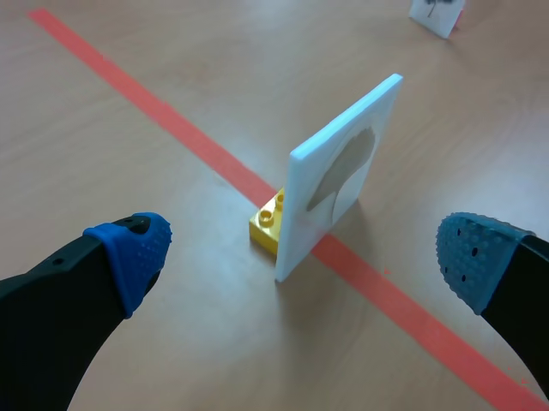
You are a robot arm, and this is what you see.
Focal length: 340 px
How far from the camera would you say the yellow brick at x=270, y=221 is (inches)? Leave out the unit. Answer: 7.8
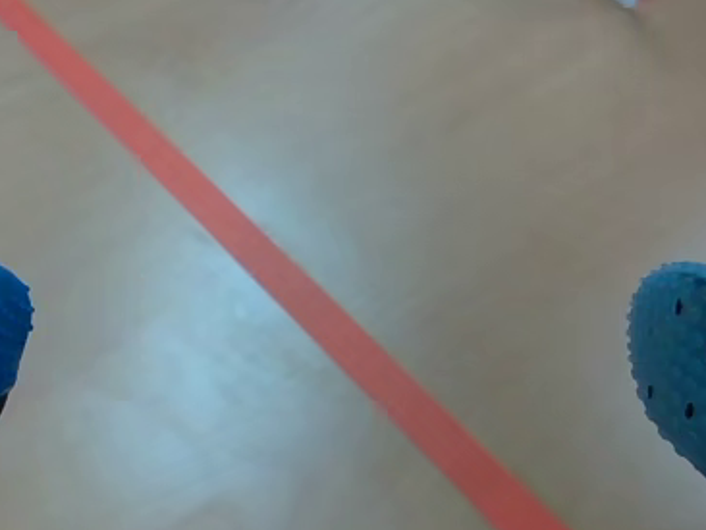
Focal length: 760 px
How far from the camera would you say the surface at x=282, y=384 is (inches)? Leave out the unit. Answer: 11.6
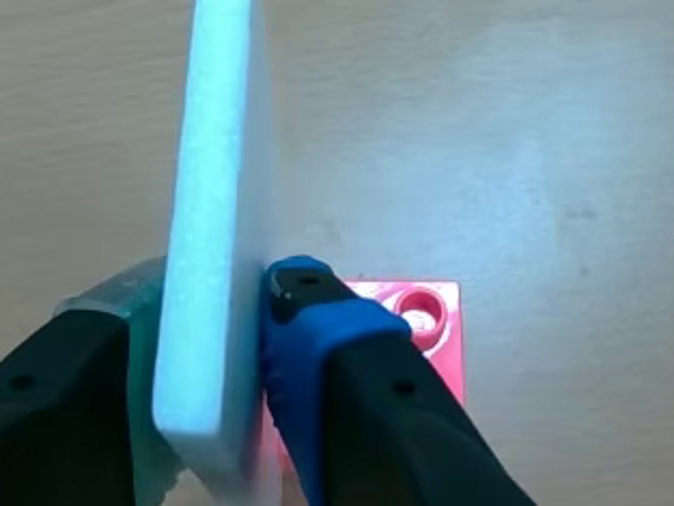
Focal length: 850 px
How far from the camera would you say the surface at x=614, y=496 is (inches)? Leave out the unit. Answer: 6.1
